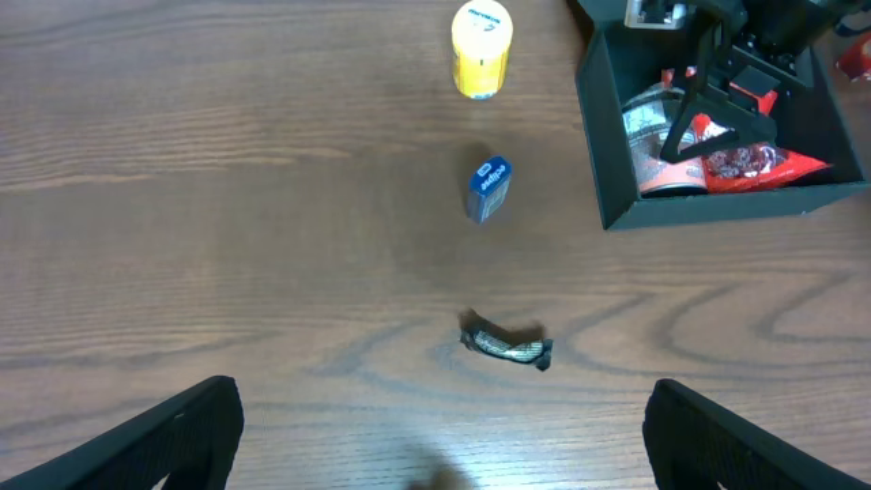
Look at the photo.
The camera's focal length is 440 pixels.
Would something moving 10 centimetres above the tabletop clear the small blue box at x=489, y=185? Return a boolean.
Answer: true
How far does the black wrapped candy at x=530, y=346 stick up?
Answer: 3.2 centimetres
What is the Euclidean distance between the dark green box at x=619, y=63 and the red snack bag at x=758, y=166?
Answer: 17.2 centimetres
